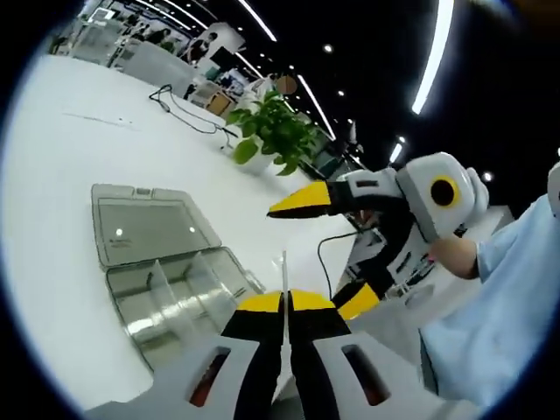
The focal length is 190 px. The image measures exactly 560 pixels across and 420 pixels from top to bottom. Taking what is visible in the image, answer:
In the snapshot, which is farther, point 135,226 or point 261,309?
point 135,226

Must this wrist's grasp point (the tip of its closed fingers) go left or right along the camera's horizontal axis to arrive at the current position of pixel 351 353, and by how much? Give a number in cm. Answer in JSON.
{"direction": "right", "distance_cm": 2.1}

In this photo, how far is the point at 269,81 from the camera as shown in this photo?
1275 mm

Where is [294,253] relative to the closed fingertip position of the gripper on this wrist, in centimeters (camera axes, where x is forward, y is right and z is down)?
(33.9, 2.1, 5.3)

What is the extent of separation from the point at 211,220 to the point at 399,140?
4.62m

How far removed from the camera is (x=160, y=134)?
382 millimetres

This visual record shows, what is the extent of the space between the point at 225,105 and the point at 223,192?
404.7 centimetres

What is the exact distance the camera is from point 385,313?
0.819 ft

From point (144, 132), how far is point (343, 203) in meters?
0.47

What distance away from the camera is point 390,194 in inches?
5.88

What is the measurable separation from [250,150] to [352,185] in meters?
0.50

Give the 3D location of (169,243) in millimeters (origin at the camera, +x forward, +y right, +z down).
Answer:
(183, -135, 41)

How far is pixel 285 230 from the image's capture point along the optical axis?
1.719ft

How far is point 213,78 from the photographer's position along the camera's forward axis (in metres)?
2.79

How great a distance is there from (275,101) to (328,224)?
672 millimetres

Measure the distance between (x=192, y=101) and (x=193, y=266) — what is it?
111.21 inches

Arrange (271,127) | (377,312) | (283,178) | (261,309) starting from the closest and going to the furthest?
(261,309) → (377,312) → (271,127) → (283,178)

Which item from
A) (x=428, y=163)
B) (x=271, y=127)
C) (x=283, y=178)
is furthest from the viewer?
(x=283, y=178)

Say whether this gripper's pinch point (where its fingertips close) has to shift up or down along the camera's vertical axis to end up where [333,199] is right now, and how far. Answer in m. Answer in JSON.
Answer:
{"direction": "up", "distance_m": 0.066}

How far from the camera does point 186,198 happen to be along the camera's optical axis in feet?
0.86

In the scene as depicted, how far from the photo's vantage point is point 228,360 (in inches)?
1.68

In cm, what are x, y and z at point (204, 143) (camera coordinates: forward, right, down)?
(56.6, -27.8, -22.8)

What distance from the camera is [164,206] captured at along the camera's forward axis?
22.0 cm

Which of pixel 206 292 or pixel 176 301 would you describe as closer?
pixel 176 301

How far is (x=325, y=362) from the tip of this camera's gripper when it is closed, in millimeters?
75

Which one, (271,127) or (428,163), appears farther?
(271,127)

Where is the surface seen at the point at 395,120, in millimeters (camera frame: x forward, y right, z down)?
(3145, 2416, -1929)
